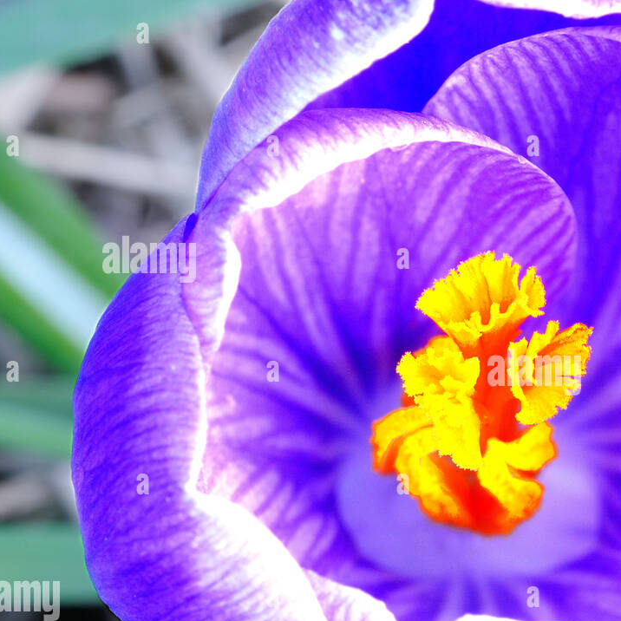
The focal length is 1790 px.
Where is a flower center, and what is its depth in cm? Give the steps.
Pixel: (481, 399)
Edge pixels: (452, 523), (508, 258)
Size in pixels = sqrt((508 - 452)^2 + (523 - 258)^2) = 271 px
Actual size: about 1.5 cm
Depth = focal length * actual size / size in pixels = 1790 * 1.5 / 271 = 9.9 cm
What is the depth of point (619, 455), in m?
0.107
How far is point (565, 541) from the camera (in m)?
0.105
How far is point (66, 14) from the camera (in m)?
0.122
